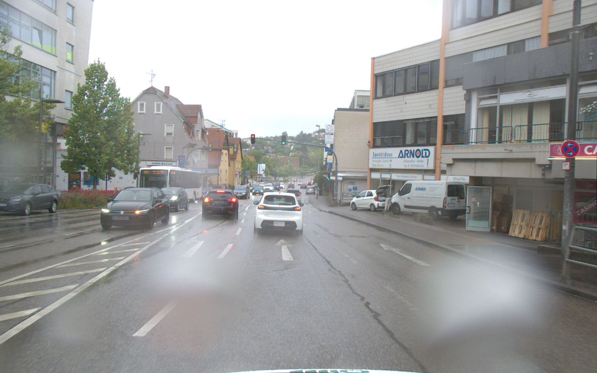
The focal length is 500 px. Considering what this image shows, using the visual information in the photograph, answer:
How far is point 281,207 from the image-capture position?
16405 mm

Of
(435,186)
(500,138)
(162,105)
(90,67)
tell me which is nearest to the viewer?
(500,138)

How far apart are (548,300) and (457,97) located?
1062 inches

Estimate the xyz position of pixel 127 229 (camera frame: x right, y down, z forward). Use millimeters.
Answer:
(-6246, 1573, 17868)

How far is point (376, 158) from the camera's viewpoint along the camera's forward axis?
1558 inches

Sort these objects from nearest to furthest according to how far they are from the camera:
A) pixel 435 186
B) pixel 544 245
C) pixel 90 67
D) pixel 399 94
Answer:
1. pixel 544 245
2. pixel 435 186
3. pixel 399 94
4. pixel 90 67

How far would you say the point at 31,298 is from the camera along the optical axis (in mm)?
6714

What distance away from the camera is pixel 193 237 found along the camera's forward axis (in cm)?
1568

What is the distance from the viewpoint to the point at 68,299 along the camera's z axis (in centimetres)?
679

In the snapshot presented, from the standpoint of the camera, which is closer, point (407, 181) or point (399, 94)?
point (407, 181)

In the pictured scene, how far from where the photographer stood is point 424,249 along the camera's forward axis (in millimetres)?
14795

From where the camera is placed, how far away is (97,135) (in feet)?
154

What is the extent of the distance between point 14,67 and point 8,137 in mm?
4877

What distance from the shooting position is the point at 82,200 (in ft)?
106

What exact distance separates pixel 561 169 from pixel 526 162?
1.88 metres

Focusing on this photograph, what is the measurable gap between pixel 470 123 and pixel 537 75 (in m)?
4.12

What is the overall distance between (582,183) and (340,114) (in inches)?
1646

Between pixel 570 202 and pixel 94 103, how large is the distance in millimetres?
38734

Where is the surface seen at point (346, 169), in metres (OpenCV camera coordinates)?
(5.23, -1.63, 60.93)

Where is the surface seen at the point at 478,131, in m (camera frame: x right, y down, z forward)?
(8.62, -2.43, 24.79)

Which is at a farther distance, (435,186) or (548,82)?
(435,186)

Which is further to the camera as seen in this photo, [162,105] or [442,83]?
[162,105]

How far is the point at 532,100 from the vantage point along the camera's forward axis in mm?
22271
